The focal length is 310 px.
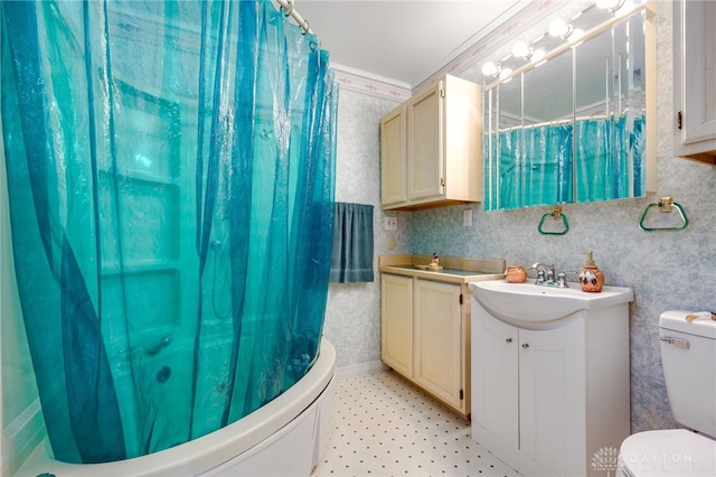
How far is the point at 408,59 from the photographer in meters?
2.40

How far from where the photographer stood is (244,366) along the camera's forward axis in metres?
1.07

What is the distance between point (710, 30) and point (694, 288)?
2.94ft

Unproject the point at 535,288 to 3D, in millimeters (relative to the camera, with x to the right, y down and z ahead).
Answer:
(915, 257, 1579)

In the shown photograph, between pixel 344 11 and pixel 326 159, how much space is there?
1099 millimetres

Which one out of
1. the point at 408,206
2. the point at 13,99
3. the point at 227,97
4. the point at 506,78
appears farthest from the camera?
the point at 408,206

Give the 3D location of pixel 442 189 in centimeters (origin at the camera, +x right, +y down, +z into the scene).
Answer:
(56, -32, 202)

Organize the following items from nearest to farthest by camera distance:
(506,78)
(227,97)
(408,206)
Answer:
(227,97) < (506,78) < (408,206)

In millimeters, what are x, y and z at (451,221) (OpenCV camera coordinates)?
(737, -137, 2414)

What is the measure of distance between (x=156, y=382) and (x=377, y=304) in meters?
1.96

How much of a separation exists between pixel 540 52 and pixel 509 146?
53 centimetres

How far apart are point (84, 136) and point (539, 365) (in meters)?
1.79

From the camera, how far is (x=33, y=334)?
0.71 m

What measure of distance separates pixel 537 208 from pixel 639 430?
44.2 inches

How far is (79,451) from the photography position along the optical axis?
0.78 metres

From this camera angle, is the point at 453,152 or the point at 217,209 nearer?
the point at 217,209

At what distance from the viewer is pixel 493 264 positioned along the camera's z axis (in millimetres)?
2041

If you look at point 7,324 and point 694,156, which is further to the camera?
point 694,156

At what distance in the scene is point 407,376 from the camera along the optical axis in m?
2.28

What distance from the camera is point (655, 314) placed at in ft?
4.25

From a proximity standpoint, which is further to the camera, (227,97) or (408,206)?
(408,206)

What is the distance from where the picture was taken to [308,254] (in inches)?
54.7

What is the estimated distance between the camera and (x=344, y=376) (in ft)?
8.31
